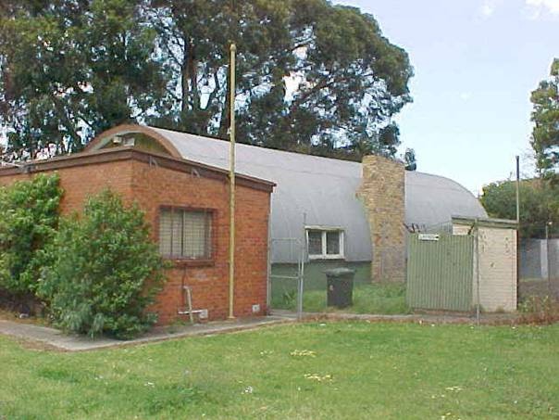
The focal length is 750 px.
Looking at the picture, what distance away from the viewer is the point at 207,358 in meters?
11.3

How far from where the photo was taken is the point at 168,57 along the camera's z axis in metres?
38.3

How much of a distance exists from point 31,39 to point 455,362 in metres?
24.8

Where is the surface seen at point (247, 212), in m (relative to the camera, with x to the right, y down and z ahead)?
(-0.76, 0.07, 17.80)

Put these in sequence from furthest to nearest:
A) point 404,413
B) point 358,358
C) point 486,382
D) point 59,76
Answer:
point 59,76 → point 358,358 → point 486,382 → point 404,413

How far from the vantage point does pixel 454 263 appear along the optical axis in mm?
17406

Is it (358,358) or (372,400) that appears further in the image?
(358,358)

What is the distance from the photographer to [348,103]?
1810 inches

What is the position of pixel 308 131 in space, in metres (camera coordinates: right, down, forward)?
(1.70, -4.57, 43.59)

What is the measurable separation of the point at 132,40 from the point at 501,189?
68.5 feet

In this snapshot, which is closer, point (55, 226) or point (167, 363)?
point (167, 363)

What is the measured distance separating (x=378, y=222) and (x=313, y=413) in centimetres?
1809

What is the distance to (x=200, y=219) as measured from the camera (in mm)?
16688

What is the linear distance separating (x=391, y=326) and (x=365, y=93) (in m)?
32.3

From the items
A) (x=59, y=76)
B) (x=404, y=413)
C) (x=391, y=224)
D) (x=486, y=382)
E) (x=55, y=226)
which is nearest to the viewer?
(x=404, y=413)

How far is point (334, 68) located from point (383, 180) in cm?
1956

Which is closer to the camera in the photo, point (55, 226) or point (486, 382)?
point (486, 382)

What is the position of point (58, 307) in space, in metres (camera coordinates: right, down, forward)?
(-4.18, 1.84, 14.20)

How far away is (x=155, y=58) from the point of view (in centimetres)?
3512

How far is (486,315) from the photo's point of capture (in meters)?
17.7

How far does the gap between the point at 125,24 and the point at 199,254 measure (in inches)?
708

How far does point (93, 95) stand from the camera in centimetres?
3241

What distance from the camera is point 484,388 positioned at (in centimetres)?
922
